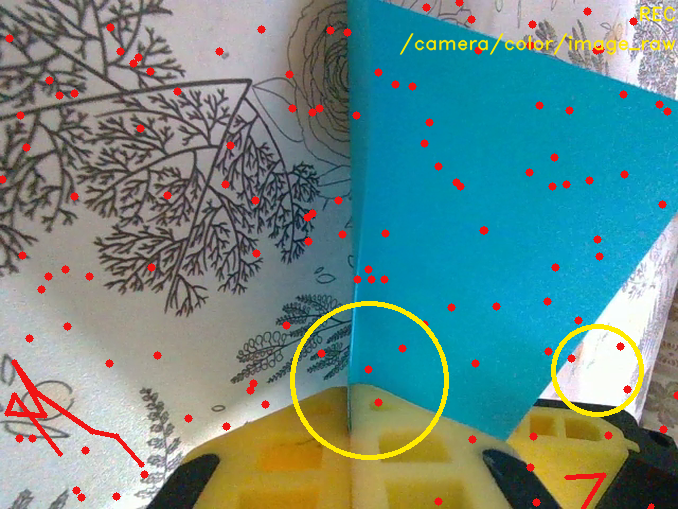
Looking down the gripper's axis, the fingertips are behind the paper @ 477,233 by 0.02 m.
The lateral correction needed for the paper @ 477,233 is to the right.
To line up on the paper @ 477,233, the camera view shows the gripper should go up.
